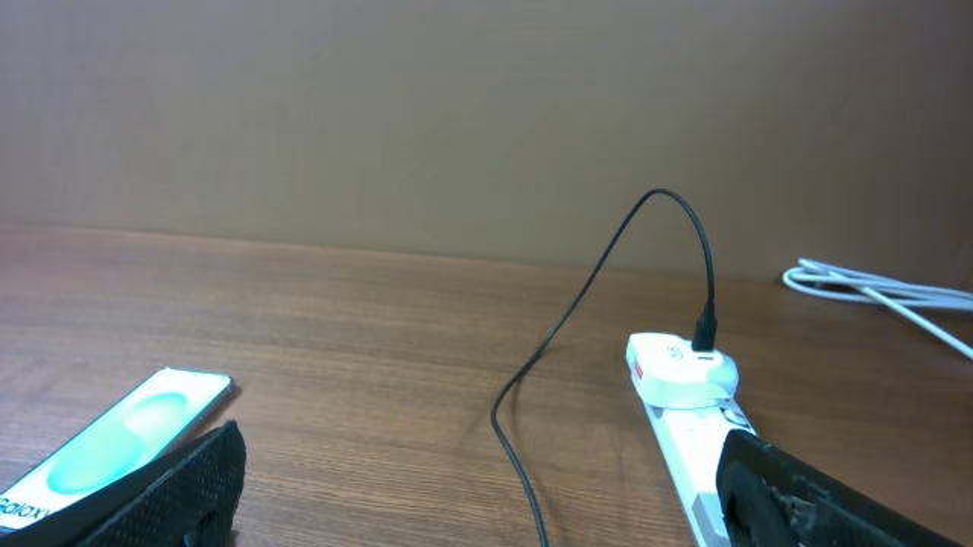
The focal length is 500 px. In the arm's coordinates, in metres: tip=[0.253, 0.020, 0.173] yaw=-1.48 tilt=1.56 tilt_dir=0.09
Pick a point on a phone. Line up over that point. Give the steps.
Phone: pixel (167, 404)
Going straight down, the gripper lands: below the image
Gap right in the image ≈ -0.227 m
Gap up in the image ≈ 0.211 m
Image right, in the arm's axes = (cos(yaw), sin(yaw)) = (cos(-1.48), sin(-1.48)) = (0.091, -0.996)
Image up, in the arm's axes = (-sin(yaw), cos(yaw)) = (0.996, 0.091)
Move = gap right × image right + gap up × image up = -0.227 × (0.091, -0.996) + 0.211 × (0.996, 0.091) = (0.189, 0.245) m
Target = tip + move = (0.253, 0.020) + (0.189, 0.245) = (0.442, 0.265) m
Distance to move = √(0.189² + 0.245²) = 0.309 m
Lined up to begin with (within 0.02 m)? 0.309 ≥ 0.02, so no
